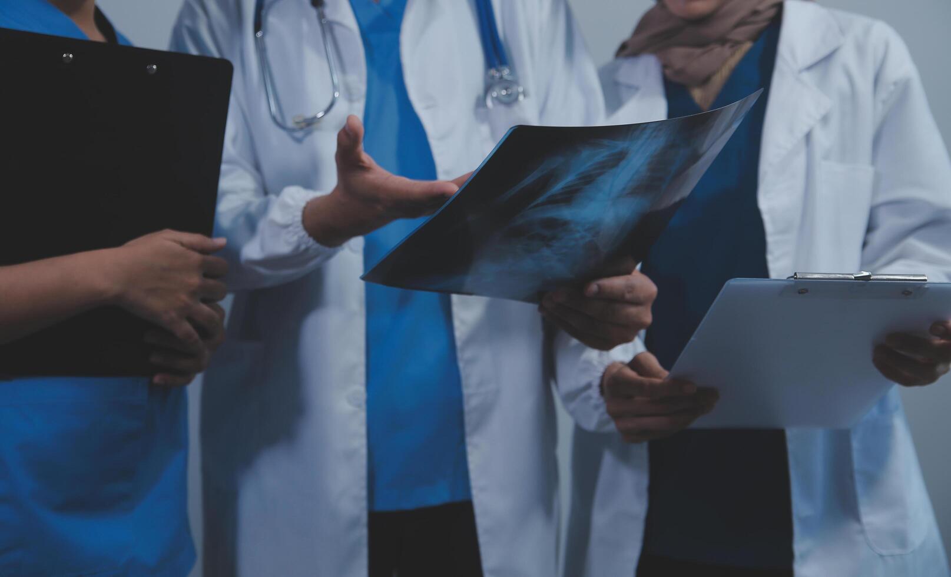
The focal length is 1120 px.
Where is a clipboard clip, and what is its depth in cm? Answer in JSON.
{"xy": [858, 277], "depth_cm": 96.2}
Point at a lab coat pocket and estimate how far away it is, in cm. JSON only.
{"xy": [889, 482], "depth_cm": 125.8}
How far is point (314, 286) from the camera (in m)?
1.209
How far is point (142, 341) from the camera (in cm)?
105.9
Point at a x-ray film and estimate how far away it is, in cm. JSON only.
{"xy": [560, 207], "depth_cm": 95.2}
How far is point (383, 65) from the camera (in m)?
1.257
